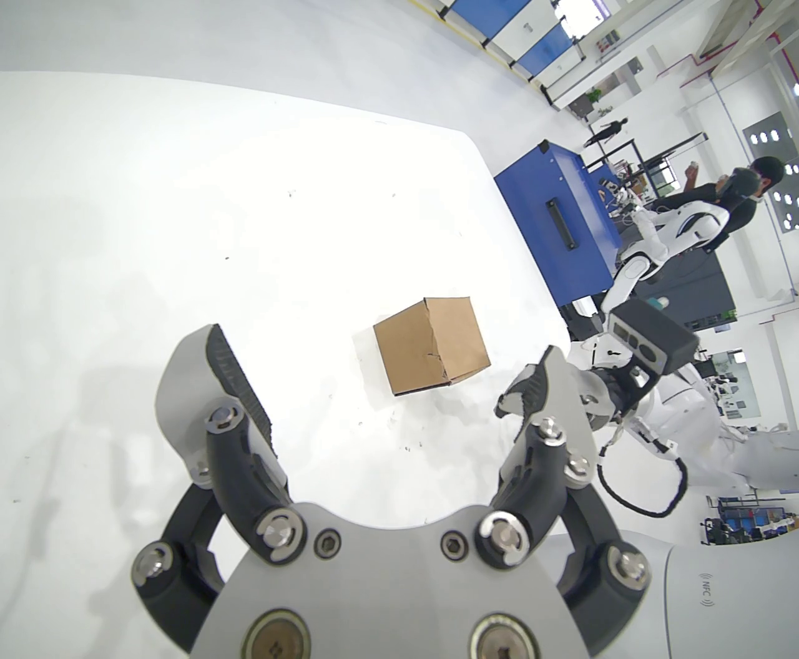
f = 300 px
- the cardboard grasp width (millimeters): 110
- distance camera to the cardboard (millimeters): 285
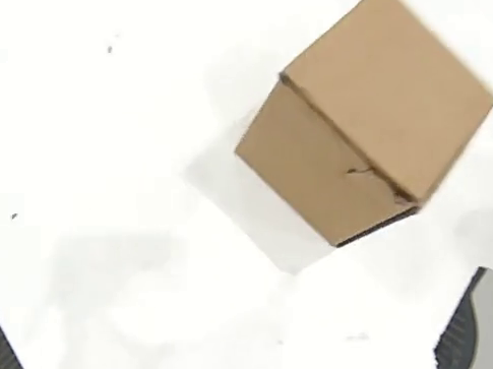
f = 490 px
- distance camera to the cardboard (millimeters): 212
